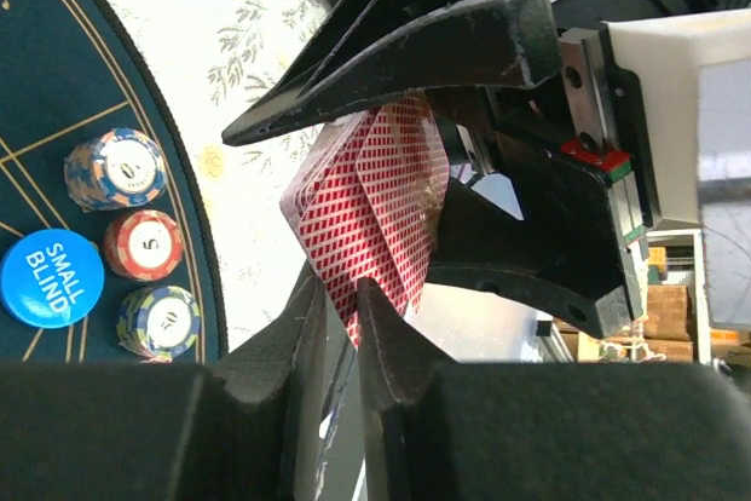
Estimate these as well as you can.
**Question:** Is the horizontal gap from the blue disc to the right edge bigger than half the image width?
**Answer:** Yes.

**Question:** Do you agree or disagree: the gripper isn't to the left of the blue disc in the wrist camera image.
**Answer:** Agree.

